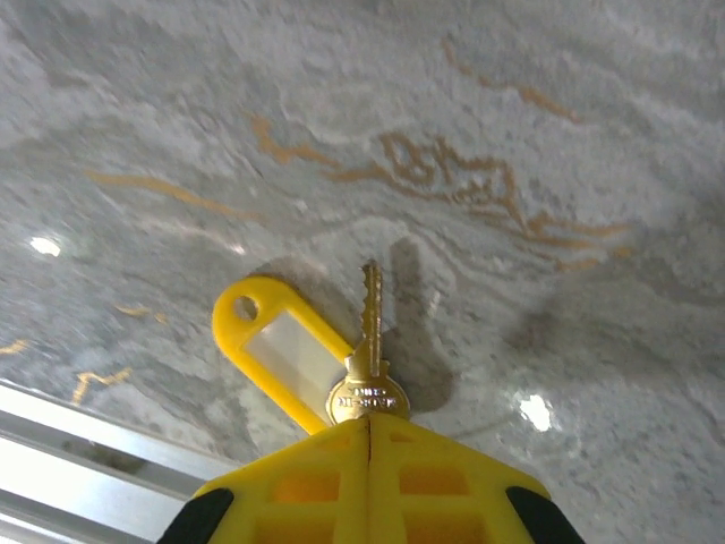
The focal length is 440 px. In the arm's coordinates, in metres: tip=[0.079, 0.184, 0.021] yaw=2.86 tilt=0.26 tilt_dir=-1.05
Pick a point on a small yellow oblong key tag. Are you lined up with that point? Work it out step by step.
Small yellow oblong key tag: pixel (267, 331)
Going straight down, the gripper lands at: (377, 410)
Gap right in the image ≈ -0.025 m
Gap up in the image ≈ 0.020 m
Image right, in the arm's axes = (cos(yaw), sin(yaw)) = (cos(2.86), sin(2.86)) = (-0.961, 0.278)
Image up, in the arm's axes = (-sin(yaw), cos(yaw)) = (-0.278, -0.961)
Move = gap right * image right + gap up * image up = -0.025 * (-0.961, 0.278) + 0.020 * (-0.278, -0.961) = (0.018, -0.026) m
Target = tip + move = (0.079, 0.184) + (0.018, -0.026) = (0.097, 0.158) m
Distance to move = sqrt(0.018^2 + (-0.026)^2) = 0.032 m
Lined up (within 0.02 m)? 0.032 >= 0.02, so no
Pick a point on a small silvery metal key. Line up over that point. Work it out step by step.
Small silvery metal key: pixel (366, 391)
Going straight down, the gripper lands at: (377, 410)
Gap right in the image ≈ -0.002 m
Gap up in the image ≈ 0.009 m
Image right, in the arm's axes = (cos(yaw), sin(yaw)) = (cos(2.86), sin(2.86)) = (-0.961, 0.278)
Image up, in the arm's axes = (-sin(yaw), cos(yaw)) = (-0.278, -0.961)
Move = gap right * image right + gap up * image up = -0.002 * (-0.961, 0.278) + 0.009 * (-0.278, -0.961) = (-0.001, -0.009) m
Target = tip + move = (0.079, 0.184) + (-0.001, -0.009) = (0.078, 0.175) m
Distance to move = sqrt((-0.001)^2 + (-0.009)^2) = 0.009 m
Lined up to begin with (within 0.02 m)? 0.009 < 0.02, so yes
